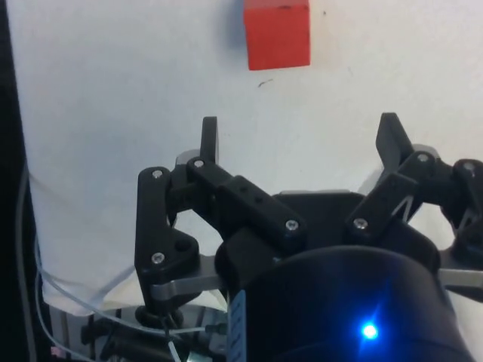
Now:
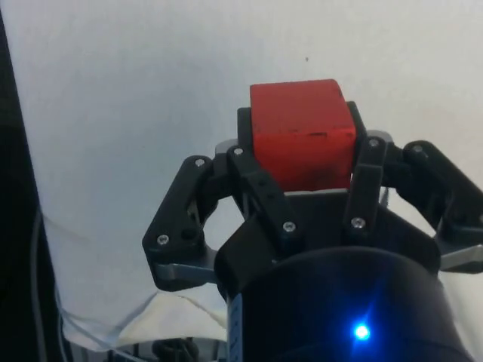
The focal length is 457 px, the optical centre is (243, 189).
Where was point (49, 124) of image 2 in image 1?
[43, 69]
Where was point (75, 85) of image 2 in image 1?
[74, 27]
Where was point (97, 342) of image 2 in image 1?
[82, 304]
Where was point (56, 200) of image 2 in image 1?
[45, 153]
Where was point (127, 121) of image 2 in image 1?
[128, 70]
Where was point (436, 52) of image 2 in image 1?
[459, 16]
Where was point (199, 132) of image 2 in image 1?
[204, 87]
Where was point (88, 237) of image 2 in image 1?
[77, 195]
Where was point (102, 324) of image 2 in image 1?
[85, 288]
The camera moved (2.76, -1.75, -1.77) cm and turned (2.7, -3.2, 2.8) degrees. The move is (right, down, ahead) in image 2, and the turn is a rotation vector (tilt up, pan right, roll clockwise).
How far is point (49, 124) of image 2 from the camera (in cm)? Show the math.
In image 1: (43, 69)
Lens distortion: small
With the camera's turn undone = (43, 69) rotated by (-2.7, 3.2, -2.8) degrees = (70, 103)
Parallax in x = 70 - 49 = 21 px
Pixels from centre = 70 - 243 = -173 px
Depth = (focal length * move right - pixels from centre * move ahead) / parallax = (457 * 2.76 - (-173) * (-1.77)) / 21 = (1261.32 - 306.21) / 21 = 955.11 / 21 = 45.5 cm
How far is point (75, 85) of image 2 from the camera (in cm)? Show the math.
In image 1: (74, 27)
Lens distortion: small
With the camera's turn undone = (74, 27) rotated by (-2.7, 3.2, -2.8) degrees = (98, 61)
Parallax in y = 61 - 85 = -24 px
Pixels from centre = 61 - 189 = -128 px
Depth = (focal length * move down - pixels from centre * move ahead) / parallax = (457 * (-1.75) - (-128) * (-1.77)) / (-24) = (-799.75 - 226.56) / (-24) = -1026.31 / (-24) = 42.8 cm
